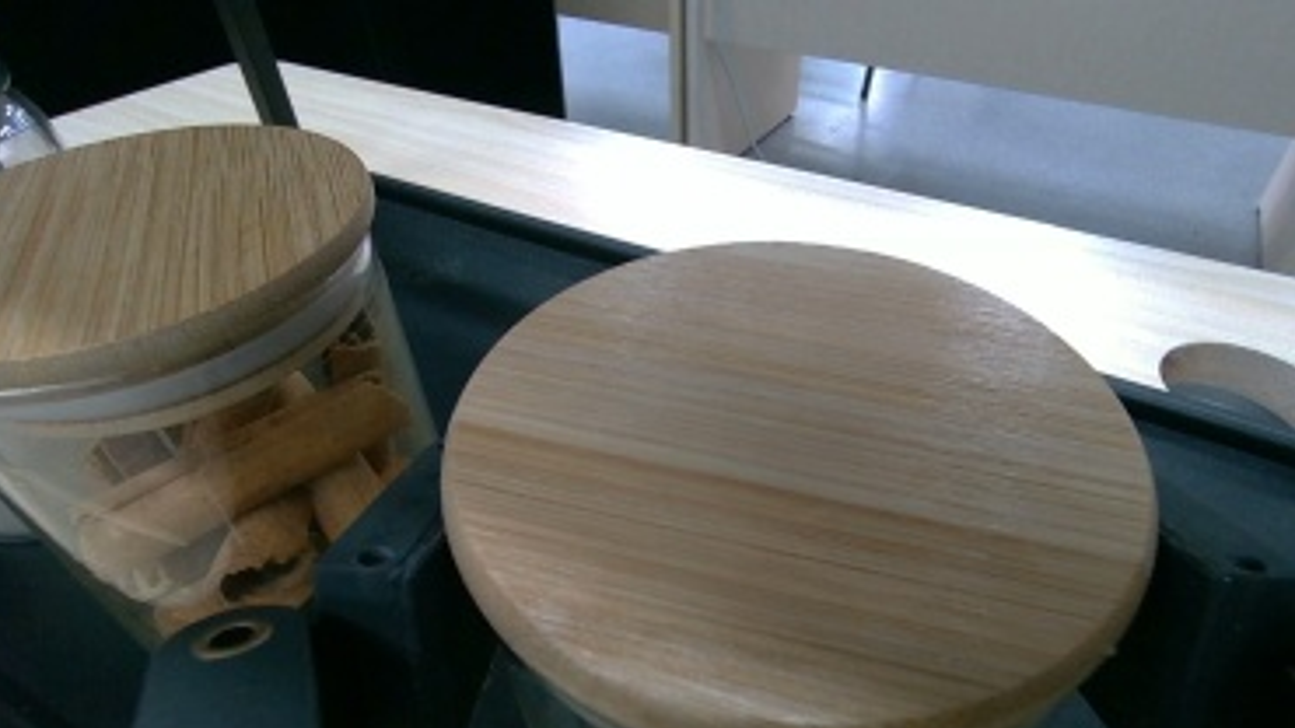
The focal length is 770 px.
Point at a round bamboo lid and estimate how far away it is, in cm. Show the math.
Pixel: (799, 502)
Edges: (446, 511), (1153, 511)
Span in the image = 1153 - 446 = 707 px
Real span ≈ 6.2 cm
Depth = focal length · real span / span in the image = 770 · 6.2 / 707 = 6.8 cm
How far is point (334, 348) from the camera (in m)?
0.09
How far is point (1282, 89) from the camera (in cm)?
123.1
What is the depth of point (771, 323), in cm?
8.6
